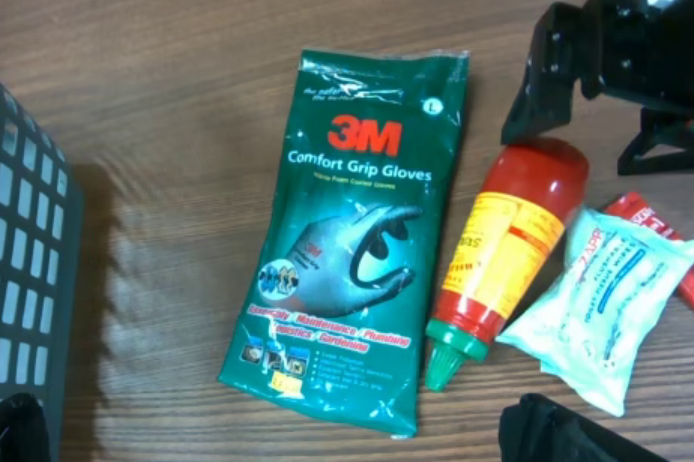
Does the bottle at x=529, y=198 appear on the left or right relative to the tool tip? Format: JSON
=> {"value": "right"}
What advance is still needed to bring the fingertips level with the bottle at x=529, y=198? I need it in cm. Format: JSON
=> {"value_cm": 21.2}
